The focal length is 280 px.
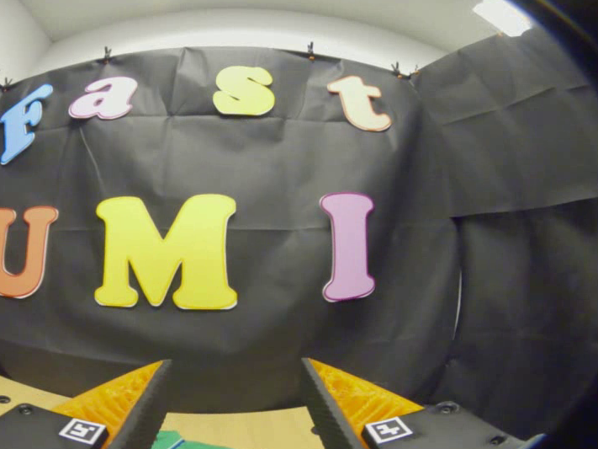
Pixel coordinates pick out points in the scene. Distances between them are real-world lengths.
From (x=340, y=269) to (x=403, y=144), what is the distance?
1.745ft

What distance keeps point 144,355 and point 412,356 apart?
0.74 meters

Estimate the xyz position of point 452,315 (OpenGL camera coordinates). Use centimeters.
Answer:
(51.6, -30.3, -72.3)

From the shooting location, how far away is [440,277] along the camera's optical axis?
2.424ft

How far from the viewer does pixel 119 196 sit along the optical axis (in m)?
0.57

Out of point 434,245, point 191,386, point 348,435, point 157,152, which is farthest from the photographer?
point 434,245

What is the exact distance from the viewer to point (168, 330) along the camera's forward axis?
0.52m

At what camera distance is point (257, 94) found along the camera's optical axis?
2.633ft

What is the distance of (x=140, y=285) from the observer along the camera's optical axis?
20.78 inches

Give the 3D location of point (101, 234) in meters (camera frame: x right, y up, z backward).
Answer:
(-0.478, -0.019, -0.531)

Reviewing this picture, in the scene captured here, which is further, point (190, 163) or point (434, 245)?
point (434, 245)

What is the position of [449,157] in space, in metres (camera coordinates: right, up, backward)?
(0.552, 0.275, -0.832)

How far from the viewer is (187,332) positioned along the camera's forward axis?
1.736ft

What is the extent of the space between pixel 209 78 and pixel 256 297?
80.6 cm

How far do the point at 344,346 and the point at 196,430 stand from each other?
0.44 m

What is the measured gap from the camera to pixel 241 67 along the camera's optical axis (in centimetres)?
82.3

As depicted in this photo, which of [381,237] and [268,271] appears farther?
[381,237]

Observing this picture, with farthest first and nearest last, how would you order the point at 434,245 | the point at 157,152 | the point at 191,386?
the point at 434,245 → the point at 157,152 → the point at 191,386

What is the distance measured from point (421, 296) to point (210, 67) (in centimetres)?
109.1

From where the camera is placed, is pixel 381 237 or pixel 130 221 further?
pixel 381 237

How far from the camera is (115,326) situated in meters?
0.48

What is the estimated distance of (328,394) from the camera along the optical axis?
0.10 meters

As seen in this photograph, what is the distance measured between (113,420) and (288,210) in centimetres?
64.1
